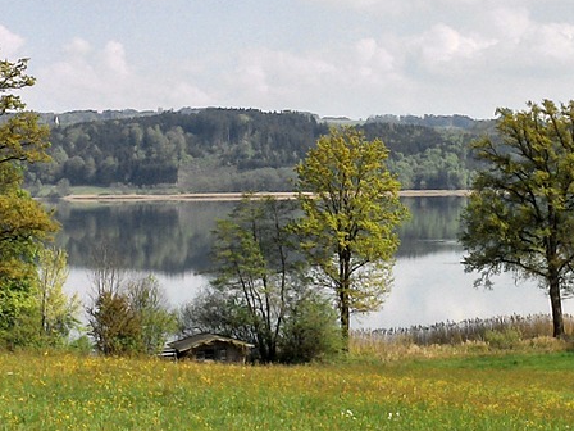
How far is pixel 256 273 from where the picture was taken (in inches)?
1905

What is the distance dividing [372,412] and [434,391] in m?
4.77

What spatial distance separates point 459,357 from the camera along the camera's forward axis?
45.2 metres

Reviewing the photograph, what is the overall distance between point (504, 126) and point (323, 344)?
55.9 feet

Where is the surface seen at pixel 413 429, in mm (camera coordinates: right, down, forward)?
(2243, 3708, 14739)

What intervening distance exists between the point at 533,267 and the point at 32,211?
27.1 m

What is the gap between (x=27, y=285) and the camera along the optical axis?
40959mm

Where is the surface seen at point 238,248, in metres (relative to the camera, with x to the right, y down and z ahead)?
(-2.45, 1.81, 49.04)

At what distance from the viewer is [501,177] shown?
48.6 m

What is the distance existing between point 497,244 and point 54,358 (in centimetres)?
2984

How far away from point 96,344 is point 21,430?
111ft

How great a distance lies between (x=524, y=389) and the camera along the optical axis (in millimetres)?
24629

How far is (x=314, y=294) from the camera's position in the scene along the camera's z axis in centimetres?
4538

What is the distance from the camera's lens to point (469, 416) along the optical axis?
1628 cm

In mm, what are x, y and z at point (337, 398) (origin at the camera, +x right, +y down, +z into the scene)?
(1121, 3765, 17738)

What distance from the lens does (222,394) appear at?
57.8 ft

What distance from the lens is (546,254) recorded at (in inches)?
1868
